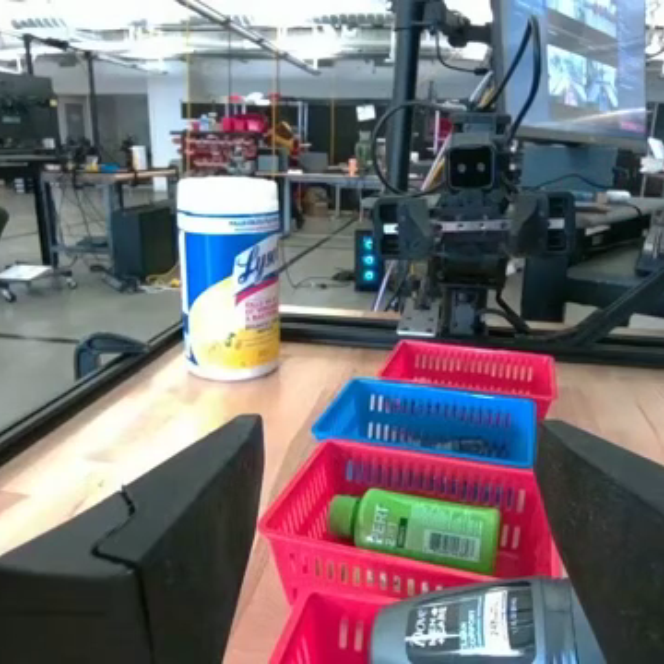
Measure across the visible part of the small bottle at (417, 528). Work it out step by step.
Physical size ≈ 9.8 cm
Endpoints: (330, 514), (497, 542)
Size in pixels = sqrt((497 - 330)^2 + (542 - 514)^2) = 169 px
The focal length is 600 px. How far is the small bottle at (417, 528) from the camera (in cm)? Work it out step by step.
Distance from the camera = focal length * physical size / size in pixels = 600 * 9.8 / 169 = 34.8 cm
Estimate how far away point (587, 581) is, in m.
0.088
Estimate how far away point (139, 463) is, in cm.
47.9
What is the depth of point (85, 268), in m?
3.997
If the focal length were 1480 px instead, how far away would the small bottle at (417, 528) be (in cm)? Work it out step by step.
Distance from the camera = focal length * physical size / size in pixels = 1480 * 9.8 / 169 = 85.8 cm
